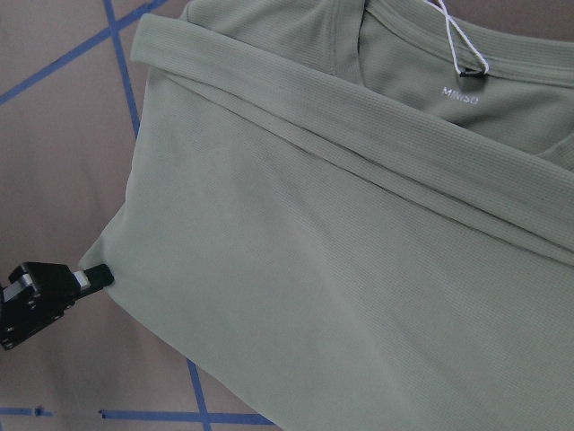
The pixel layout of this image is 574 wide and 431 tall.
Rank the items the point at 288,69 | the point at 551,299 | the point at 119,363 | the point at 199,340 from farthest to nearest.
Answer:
the point at 119,363
the point at 199,340
the point at 288,69
the point at 551,299

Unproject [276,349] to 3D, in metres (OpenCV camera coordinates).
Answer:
(-0.010, 0.115, 0.351)

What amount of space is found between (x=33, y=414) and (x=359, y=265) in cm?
49.0

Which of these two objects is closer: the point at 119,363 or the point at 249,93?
the point at 249,93

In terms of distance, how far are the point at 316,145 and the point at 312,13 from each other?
98mm

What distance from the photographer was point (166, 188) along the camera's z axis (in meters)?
0.391

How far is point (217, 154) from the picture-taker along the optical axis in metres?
0.360

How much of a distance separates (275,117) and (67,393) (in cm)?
41.7

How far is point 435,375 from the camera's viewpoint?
0.979 feet

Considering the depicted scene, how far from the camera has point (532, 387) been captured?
0.271 metres

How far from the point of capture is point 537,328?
0.269 meters

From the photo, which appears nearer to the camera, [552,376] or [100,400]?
[552,376]

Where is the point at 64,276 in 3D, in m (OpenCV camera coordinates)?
(-0.195, 0.054, 0.360)

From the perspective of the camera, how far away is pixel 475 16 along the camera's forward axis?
0.875ft

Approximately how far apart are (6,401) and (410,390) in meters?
0.545

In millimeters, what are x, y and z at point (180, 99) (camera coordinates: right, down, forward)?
(-97, -103, 373)

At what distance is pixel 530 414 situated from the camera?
0.271m

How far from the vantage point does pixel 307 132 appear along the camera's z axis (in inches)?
12.71

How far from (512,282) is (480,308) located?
2.7 centimetres

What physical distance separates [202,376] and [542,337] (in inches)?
11.41

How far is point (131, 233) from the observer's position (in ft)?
1.358

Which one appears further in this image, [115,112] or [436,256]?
[115,112]

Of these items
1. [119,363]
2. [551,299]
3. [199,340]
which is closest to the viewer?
[551,299]
